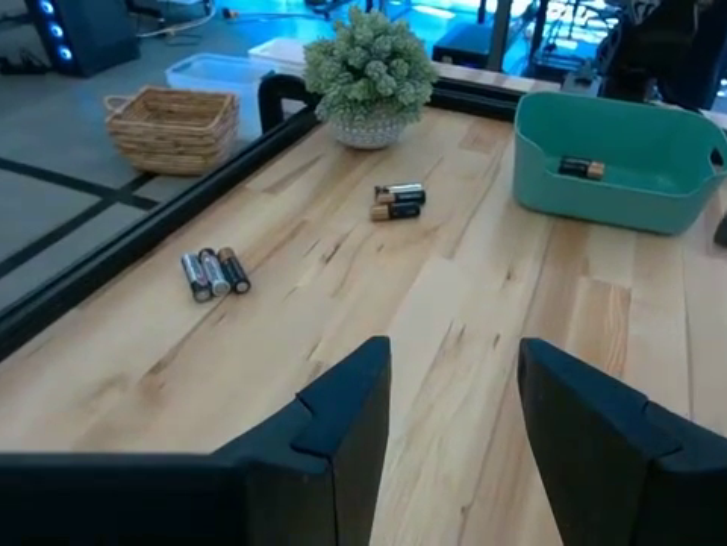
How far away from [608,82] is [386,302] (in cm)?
43.2

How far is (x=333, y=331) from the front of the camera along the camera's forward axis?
0.373m

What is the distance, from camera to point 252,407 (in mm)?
324

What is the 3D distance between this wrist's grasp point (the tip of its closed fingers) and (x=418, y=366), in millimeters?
242

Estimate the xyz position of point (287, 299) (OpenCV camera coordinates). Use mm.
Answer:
(-60, 21, 400)

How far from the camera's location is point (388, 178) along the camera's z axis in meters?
0.546

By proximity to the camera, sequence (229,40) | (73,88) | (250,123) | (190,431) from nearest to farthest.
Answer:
(190,431)
(250,123)
(73,88)
(229,40)

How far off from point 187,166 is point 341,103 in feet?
6.029

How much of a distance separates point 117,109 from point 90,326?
2.179 m

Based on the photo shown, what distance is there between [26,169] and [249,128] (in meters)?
0.966

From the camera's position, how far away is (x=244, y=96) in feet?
7.707

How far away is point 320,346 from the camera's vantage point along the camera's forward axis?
1.190 ft

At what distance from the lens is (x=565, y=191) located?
0.460m

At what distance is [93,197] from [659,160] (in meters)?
2.142

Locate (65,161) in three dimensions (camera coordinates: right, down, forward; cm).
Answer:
(-133.2, -50.1, 234.5)

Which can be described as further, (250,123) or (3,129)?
(3,129)

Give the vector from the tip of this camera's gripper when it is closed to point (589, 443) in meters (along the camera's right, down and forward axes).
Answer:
(0.012, 0.005, -0.039)

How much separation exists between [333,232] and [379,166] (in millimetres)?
138

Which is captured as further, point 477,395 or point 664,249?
point 664,249

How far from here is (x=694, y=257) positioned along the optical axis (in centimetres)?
43.2

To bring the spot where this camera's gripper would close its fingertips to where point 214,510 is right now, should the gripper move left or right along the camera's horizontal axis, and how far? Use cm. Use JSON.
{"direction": "left", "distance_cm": 3.2}

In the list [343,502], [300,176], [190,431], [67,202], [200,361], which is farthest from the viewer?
[67,202]

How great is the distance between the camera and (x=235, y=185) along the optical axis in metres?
0.535

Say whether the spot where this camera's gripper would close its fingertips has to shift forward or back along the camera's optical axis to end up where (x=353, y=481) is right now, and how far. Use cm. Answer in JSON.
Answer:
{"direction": "back", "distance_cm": 3.7}

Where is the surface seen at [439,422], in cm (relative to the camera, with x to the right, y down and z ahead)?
(4.9, 9.6, 31.1)

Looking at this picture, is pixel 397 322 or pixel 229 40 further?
pixel 229 40

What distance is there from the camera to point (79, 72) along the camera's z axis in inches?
122.68
